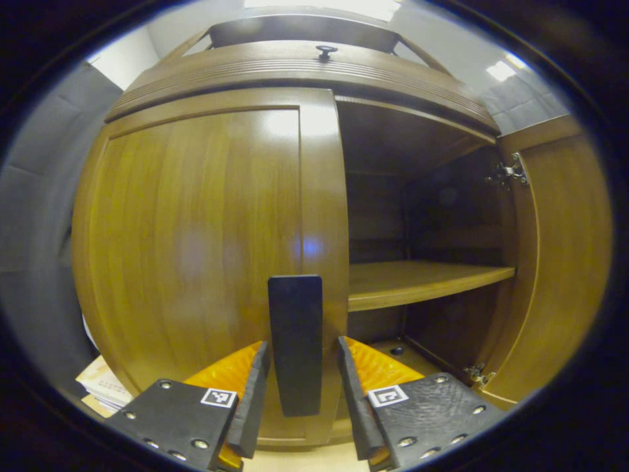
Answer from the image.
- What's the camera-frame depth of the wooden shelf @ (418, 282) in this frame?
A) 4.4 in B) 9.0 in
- B
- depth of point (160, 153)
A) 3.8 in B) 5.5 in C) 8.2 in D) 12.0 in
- B
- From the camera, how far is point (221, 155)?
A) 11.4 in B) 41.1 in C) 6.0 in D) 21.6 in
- C
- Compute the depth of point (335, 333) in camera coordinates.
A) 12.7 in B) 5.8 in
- B
